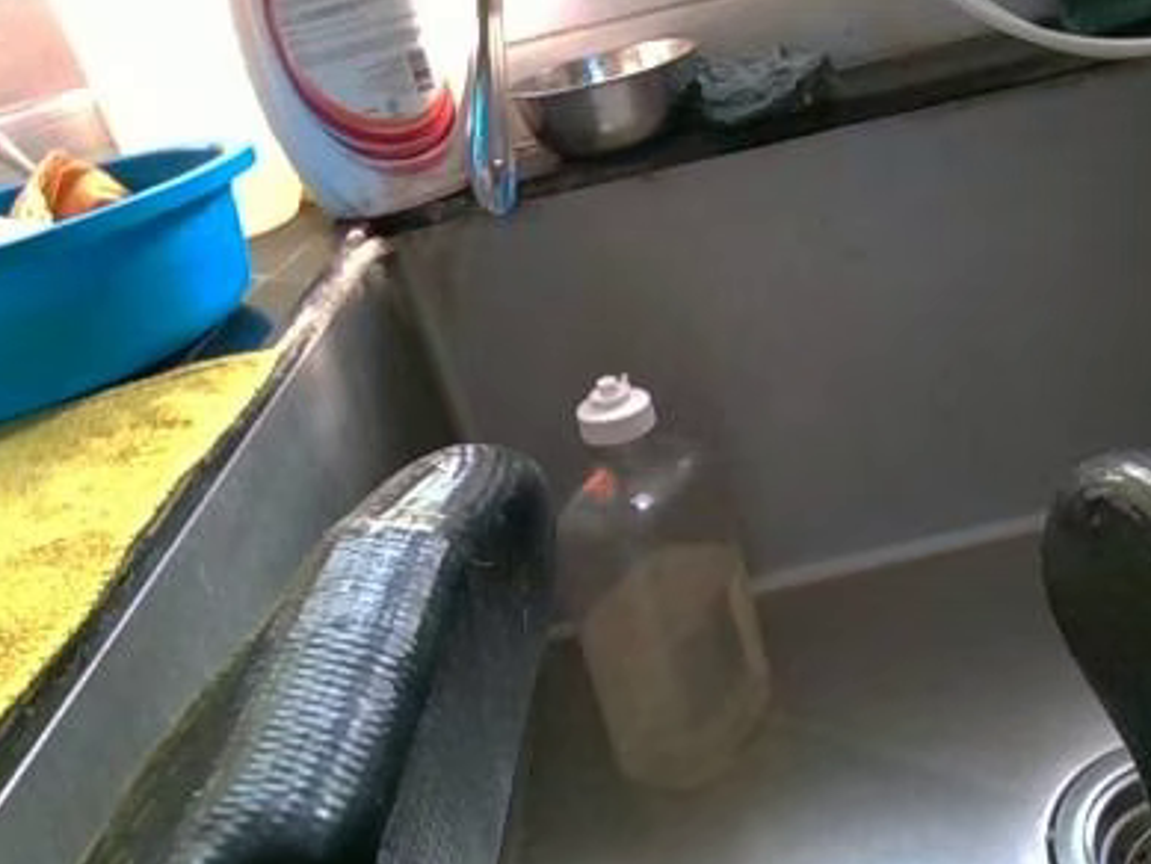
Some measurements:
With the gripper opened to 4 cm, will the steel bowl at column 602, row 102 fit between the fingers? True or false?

false

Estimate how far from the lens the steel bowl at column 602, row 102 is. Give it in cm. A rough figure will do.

49 cm

